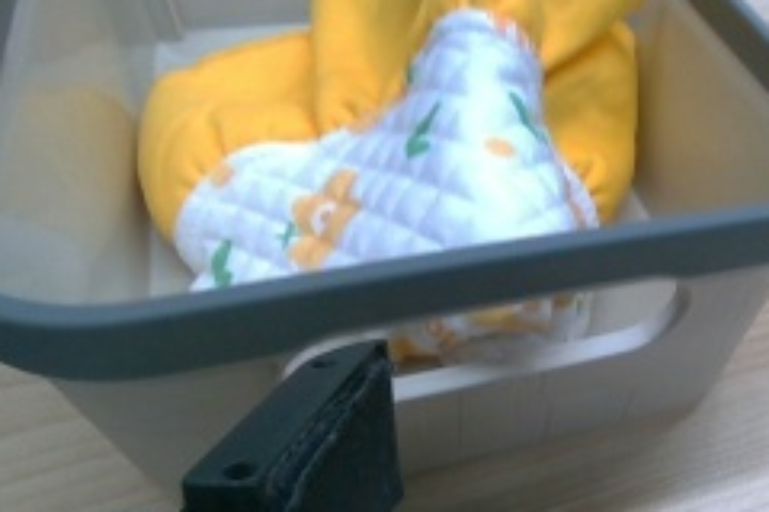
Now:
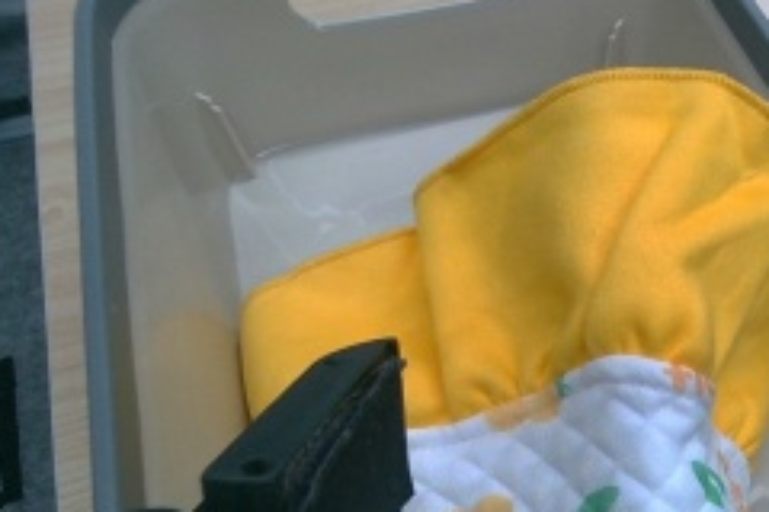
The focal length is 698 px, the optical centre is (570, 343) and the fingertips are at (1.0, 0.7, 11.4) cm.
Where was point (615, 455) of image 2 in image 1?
[442, 85]
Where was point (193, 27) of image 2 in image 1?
out of view
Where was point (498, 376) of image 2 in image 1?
[363, 98]
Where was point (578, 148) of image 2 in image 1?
out of view
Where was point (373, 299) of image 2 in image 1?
[265, 80]
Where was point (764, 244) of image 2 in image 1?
out of view
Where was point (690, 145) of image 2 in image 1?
out of view
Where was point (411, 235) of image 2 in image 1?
[306, 34]
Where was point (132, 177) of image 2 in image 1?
out of view
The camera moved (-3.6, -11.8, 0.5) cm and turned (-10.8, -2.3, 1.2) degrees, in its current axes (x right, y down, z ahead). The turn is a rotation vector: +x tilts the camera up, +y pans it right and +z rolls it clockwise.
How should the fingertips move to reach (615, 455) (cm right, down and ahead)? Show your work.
Same point in image 1: (442, 85)
Lens distortion: small
With the camera's turn undone = (442, 85) rotated by (10.8, 2.3, -1.2) degrees = (453, -72)
Parallax in y = -72 − 455 = -527 px
Pixels from centre = -72 − 343 = -415 px
Depth = (focal length × move down − pixels from centre × move ahead) ÷ parallax = (698 × (-11.8) − (-415) × 0.5) ÷ (-527) = (-8236.4 − (-207.5)) ÷ (-527) = -8028.9 ÷ (-527) = 15.2 cm
Right of the camera = (x − centre x) × depth ÷ focal length = (615 − 570) × 15.2 ÷ 698 = 1.0 cm
Down from the camera = (y − centre y) × depth ÷ focal length = (455 − 343) × 15.2 ÷ 698 = 2.4 cm
Offset = (right, down, depth) − fingertips = (1.0, 2.4, 15.2) − (1.0, 0.7, 11.4) = (0.0, 1.7, 3.8) cm
Would the fingertips close on that exact spot? no
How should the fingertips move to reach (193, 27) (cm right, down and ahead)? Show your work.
Same point in image 1: out of view, so can't triangulate
Estimated depth ≈ 22.8 cm
Right of the camera ≈ -12.5 cm
Down from the camera ≈ -10.5 cm
Offset = (right, down, depth) − fingertips = (-12.5, -10.5, 22.8) − (1.0, 0.7, 11.4) = (-13.5, -11.2, 11.4) cm
Would the fingertips close on that exact spot? no
